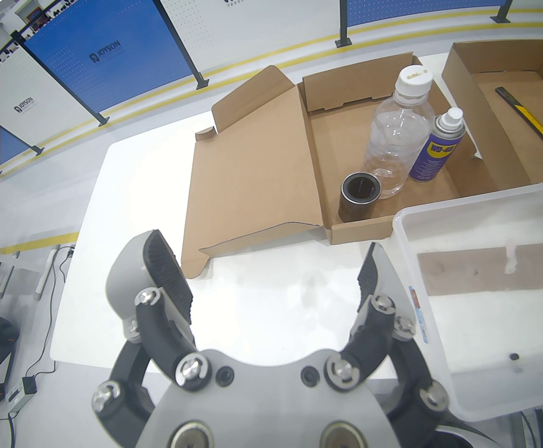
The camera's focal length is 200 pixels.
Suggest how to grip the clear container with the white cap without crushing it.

Grip its sides gently, keeping it upright

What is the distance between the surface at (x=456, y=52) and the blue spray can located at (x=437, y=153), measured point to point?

9.9in

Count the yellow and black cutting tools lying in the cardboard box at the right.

One

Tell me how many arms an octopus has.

An octopus has eight arms.

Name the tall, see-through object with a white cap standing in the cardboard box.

A clear plastic bottle

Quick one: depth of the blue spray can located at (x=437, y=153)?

10.2in

